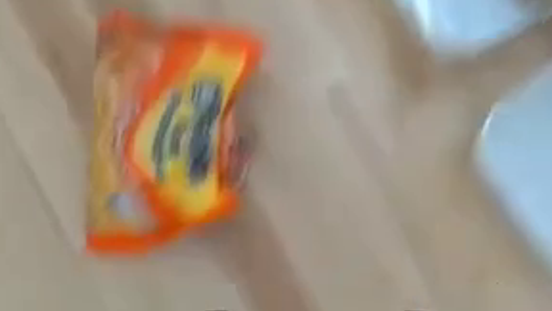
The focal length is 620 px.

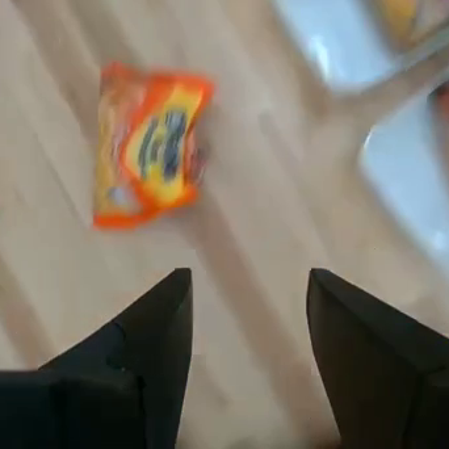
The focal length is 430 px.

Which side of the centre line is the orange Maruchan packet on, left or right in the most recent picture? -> left
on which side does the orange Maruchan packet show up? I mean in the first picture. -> left
